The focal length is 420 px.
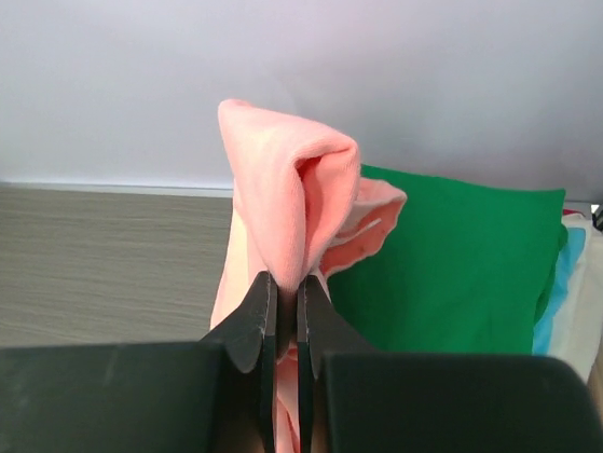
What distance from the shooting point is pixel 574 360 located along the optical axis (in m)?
0.034

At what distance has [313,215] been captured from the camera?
0.422ft

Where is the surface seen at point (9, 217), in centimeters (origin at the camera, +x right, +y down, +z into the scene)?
(-46.5, -1.5, 66.2)

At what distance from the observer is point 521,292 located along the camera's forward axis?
310 millimetres

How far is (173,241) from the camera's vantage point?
55.4 centimetres

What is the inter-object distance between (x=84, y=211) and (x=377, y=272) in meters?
0.479

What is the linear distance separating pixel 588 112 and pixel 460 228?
5.09 inches

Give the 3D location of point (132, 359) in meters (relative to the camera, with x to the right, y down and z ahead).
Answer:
(-0.014, 0.011, 0.033)

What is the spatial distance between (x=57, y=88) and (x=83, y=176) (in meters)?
0.217

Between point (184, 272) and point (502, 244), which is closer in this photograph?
point (502, 244)

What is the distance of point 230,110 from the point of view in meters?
0.185

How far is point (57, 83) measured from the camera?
0.421m

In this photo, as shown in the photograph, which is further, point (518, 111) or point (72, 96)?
point (72, 96)

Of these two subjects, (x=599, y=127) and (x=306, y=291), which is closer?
(x=306, y=291)

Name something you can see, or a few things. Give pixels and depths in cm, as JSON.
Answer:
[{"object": "green t-shirt", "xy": [449, 262], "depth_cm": 33.1}, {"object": "pink shirt", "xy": [287, 188], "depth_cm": 12.3}]

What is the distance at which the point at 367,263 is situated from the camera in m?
0.338

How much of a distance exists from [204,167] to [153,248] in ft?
0.430

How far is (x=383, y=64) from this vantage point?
0.319 meters
